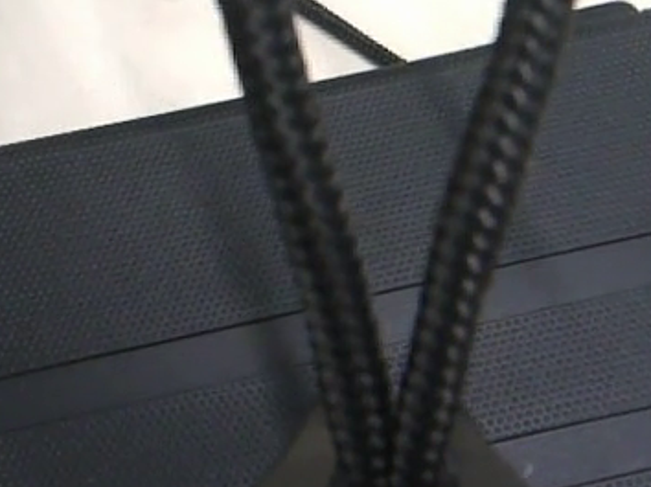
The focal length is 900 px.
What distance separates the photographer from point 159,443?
0.176 meters

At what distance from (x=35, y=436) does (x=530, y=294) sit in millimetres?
100

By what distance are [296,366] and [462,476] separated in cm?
9.1

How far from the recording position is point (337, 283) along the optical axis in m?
0.086

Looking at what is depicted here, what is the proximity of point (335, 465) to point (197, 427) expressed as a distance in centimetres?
8.8

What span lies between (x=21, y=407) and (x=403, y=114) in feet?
0.321

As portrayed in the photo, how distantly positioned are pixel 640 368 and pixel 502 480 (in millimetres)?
95

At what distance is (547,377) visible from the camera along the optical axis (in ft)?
0.572

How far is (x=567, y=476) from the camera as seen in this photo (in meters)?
0.169

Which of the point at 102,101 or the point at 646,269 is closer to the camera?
the point at 646,269

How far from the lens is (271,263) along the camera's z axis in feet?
0.613

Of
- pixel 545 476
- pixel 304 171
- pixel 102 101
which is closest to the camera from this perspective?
pixel 304 171

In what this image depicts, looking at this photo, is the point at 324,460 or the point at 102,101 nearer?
the point at 324,460

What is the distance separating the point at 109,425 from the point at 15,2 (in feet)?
0.595

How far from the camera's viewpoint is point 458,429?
0.102 metres

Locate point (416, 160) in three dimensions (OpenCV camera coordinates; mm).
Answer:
(19, -17, 191)

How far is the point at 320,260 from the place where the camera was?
0.279 ft

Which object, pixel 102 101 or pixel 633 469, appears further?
pixel 102 101

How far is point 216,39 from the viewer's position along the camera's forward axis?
299 millimetres

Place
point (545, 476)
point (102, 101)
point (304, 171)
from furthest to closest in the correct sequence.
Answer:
point (102, 101) → point (545, 476) → point (304, 171)

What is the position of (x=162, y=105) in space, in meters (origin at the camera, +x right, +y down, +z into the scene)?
(-0.052, -0.044, 0.290)

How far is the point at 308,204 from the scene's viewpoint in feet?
0.272

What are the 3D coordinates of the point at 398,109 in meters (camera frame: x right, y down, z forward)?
(0.016, -0.029, 0.195)
